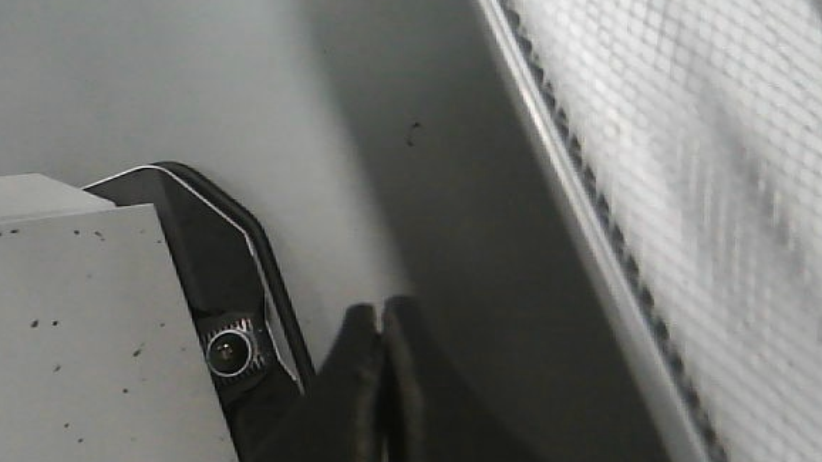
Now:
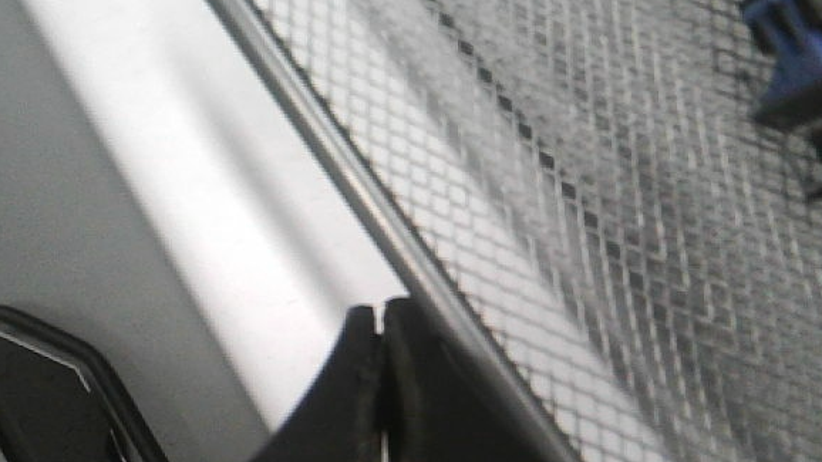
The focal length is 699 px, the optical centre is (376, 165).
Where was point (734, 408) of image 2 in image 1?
out of view
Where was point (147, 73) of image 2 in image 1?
out of view
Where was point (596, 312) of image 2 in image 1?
out of view
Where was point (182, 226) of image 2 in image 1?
[565, 58]
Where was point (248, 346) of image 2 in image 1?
[610, 165]
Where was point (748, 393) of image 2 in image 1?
out of view
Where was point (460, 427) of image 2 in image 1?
on the gripper
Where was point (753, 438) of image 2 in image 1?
out of view
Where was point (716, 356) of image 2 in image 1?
out of view
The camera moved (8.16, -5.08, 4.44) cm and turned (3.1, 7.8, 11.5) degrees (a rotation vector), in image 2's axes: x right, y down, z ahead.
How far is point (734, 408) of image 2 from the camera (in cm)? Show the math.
In image 1: out of view, so can't triangulate
Depth by eye ≈ 20.5 cm
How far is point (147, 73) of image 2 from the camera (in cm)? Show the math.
In image 1: out of view, so can't triangulate
Depth by eye ≈ 21.7 cm
